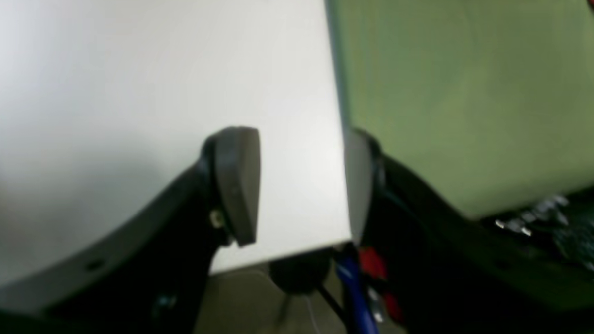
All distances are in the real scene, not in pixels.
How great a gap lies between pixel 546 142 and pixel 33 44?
452 millimetres

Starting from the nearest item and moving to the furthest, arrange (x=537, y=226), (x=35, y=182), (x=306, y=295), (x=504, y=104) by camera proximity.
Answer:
(x=35, y=182) < (x=504, y=104) < (x=537, y=226) < (x=306, y=295)

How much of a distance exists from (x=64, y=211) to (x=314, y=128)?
0.594 ft

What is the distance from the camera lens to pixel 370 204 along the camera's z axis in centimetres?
8.5

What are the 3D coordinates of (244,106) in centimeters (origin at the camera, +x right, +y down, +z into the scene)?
(-4.0, -4.6, 21.2)

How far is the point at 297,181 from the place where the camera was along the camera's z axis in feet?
0.728

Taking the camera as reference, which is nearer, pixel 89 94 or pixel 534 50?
pixel 89 94

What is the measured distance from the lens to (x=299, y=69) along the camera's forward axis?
223mm

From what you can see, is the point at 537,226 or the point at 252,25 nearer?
the point at 252,25

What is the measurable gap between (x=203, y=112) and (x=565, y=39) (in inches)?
15.27

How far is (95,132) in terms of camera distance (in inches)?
7.41

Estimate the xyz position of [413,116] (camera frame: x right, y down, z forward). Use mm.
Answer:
(104, -45, 248)

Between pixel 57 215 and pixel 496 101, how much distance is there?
0.378 m

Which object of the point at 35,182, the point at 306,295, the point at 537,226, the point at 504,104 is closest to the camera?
the point at 35,182

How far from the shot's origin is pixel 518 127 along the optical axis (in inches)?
11.03

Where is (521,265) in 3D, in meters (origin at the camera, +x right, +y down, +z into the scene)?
(0.044, 0.019, 0.053)

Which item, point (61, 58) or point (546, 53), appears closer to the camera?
point (61, 58)

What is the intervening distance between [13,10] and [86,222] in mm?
142

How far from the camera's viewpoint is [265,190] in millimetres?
215

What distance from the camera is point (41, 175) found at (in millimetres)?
180

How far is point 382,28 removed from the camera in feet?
0.790

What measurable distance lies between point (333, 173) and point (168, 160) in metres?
0.125

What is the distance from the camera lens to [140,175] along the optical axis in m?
0.195
